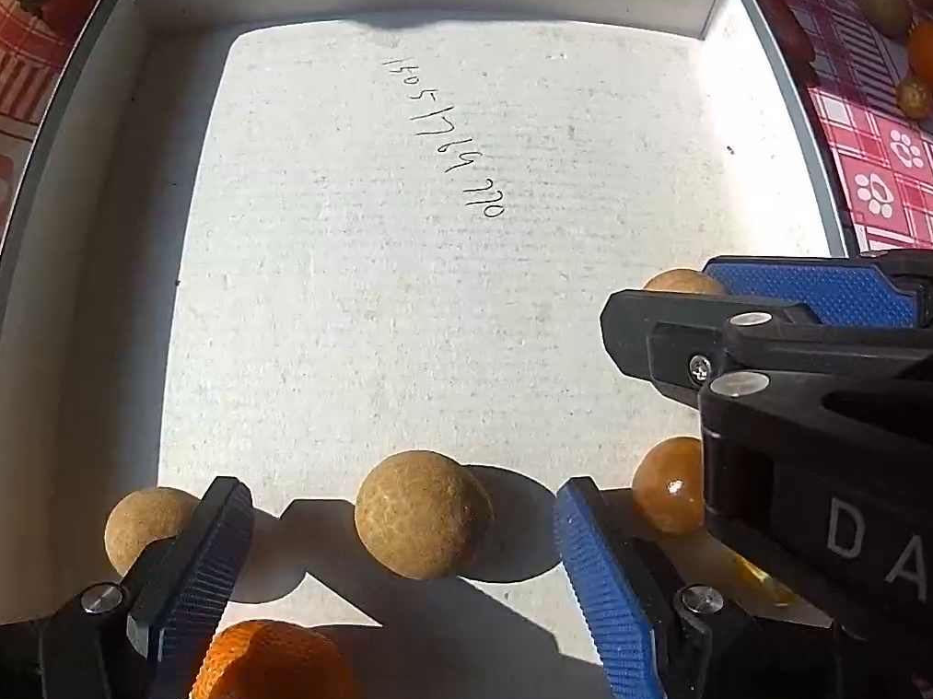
Could you tell me the width of the tan round fruit seen at [425, 514]? In millimetres, please.
Answer:
27 mm.
Give an estimate of the distance between the tan round fruit seen at [425, 514] and the shallow white tray seen at [266, 273]. In millimetres, please.
Answer:
77 mm.
How far off is the shallow white tray seen at [266, 273] from whoever took this picture? In millimetres, please.
Answer:
147 mm.
So how far away from us is the tan round fruit seen at [425, 514] in this picture? In millimetres, please.
Answer:
107 mm.
